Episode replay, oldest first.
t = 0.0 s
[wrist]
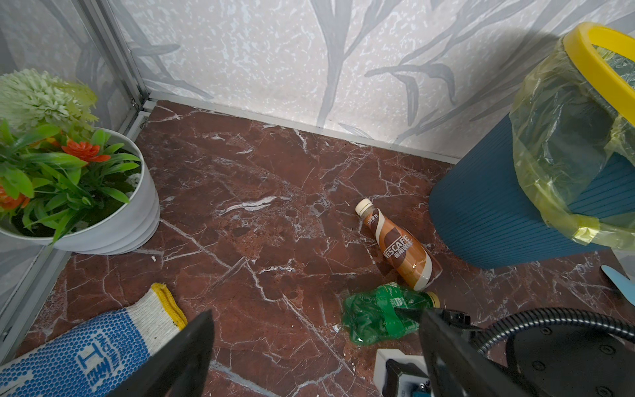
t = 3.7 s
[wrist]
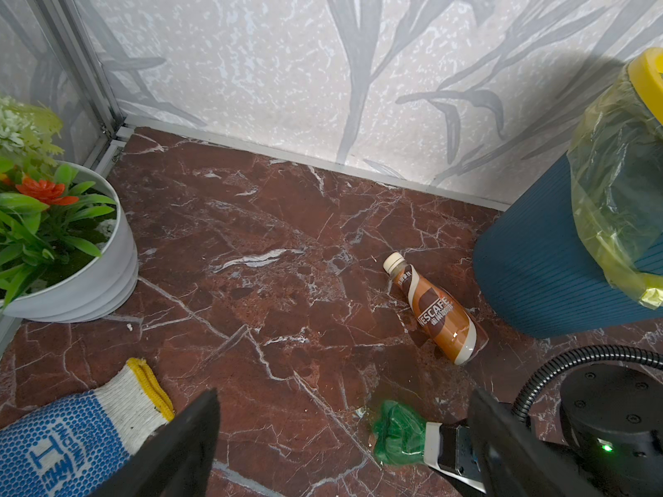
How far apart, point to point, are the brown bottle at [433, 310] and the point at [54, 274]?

39.1 cm

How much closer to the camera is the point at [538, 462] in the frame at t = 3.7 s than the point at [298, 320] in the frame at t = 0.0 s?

26.4 cm

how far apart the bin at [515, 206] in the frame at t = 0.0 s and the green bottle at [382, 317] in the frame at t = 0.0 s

23.9 cm

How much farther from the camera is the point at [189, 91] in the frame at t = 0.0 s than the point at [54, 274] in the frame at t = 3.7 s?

23.1 cm

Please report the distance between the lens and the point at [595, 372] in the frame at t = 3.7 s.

20.0 cm

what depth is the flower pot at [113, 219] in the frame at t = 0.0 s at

22.5 cm

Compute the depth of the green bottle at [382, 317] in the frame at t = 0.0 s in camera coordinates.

31.6 cm

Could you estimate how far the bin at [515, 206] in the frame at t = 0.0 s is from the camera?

31.6 cm

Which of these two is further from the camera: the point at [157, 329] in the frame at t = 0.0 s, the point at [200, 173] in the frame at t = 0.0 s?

The point at [200, 173] in the frame at t = 0.0 s

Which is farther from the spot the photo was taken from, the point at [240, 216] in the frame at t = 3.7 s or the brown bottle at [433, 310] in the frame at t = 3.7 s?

The point at [240, 216] in the frame at t = 3.7 s

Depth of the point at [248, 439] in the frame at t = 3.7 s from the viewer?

30.1 cm

